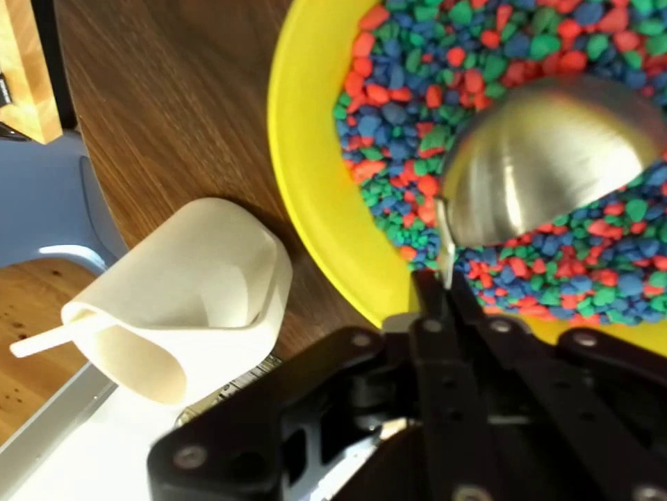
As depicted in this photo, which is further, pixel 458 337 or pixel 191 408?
pixel 191 408

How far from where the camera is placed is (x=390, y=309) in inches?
8.32

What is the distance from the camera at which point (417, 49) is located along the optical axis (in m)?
0.161

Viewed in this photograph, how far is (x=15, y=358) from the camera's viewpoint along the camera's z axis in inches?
69.88

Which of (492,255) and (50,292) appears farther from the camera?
(50,292)

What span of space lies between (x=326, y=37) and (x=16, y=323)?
2086mm

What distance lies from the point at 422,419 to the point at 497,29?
11.8cm

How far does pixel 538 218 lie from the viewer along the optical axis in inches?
5.12

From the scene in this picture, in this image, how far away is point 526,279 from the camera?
0.637 ft

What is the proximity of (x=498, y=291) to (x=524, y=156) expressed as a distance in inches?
3.31

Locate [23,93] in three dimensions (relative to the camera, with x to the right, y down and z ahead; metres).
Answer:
(-0.355, -0.180, 0.594)

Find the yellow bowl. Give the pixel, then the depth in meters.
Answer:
[307,139], 0.182 meters

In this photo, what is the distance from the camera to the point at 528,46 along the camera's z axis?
0.149 meters

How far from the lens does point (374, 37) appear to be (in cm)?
16.4

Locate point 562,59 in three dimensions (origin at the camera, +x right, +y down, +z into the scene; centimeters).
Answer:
(6.6, -5.5, 14.5)

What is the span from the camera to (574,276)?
0.177 metres

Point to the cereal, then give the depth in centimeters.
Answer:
(394,132), 18.3 centimeters

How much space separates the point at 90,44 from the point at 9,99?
1.344 ft

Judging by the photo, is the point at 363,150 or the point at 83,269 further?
the point at 83,269
